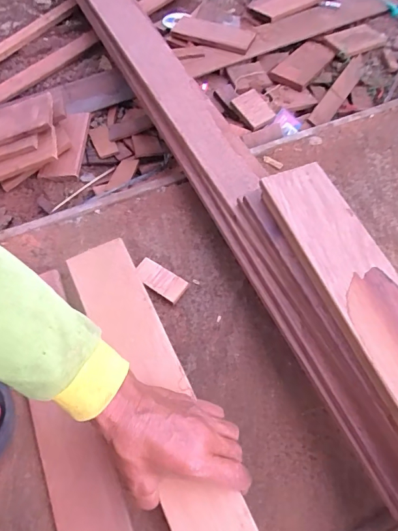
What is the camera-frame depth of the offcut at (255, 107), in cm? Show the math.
Opposite edges: (241, 94), (265, 126)
Physical size parallel to the image plane ≈ 6.5 cm
Size in pixels = sqrt((265 - 241)^2 + (126 - 94)^2) = 40 px
Focal length ≈ 410 px
Distance from the camera = focal length * physical size / size in pixels = 410 * 6.5 / 40 = 66.6 cm
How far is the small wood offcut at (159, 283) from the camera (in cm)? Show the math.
Opposite edges: (138, 265), (183, 294)
Physical size parallel to the image plane ≈ 6.5 cm
Size in pixels = sqrt((183 - 138)^2 + (294 - 265)^2) = 54 px
Distance from the camera = focal length * physical size / size in pixels = 410 * 6.5 / 54 = 49.4 cm
